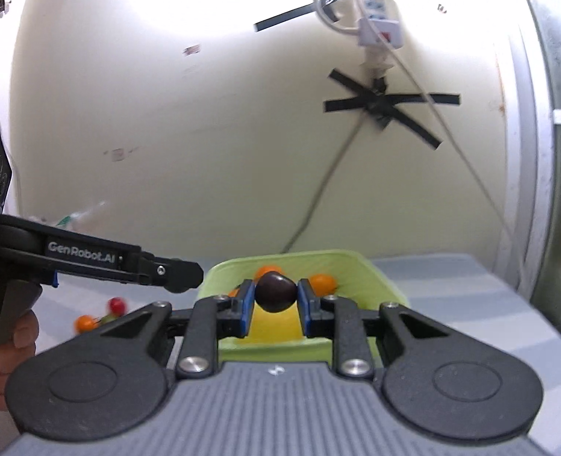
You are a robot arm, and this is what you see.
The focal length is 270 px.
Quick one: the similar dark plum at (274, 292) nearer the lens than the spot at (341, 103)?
yes

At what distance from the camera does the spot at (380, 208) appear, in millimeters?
Somewhere near 425 mm.

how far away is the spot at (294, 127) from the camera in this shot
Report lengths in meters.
That's 0.415 m.

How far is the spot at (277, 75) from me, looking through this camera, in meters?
Its depth is about 0.395 m.

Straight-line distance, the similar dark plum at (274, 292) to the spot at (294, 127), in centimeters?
I get 33.7 cm.

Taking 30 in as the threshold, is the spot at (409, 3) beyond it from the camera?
no

